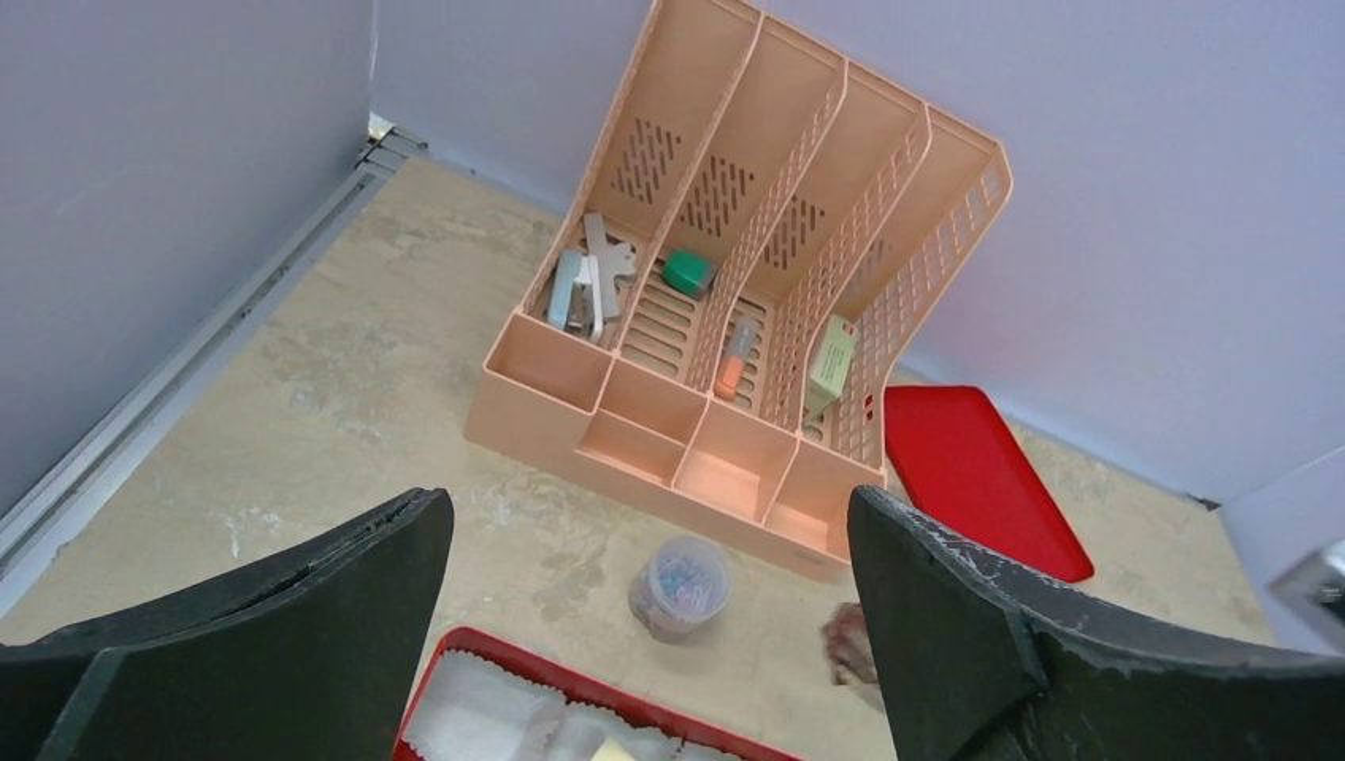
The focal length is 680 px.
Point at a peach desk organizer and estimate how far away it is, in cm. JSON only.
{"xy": [758, 154], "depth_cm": 64.9}
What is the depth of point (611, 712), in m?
0.423
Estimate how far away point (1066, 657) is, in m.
0.066
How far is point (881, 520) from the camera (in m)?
0.126
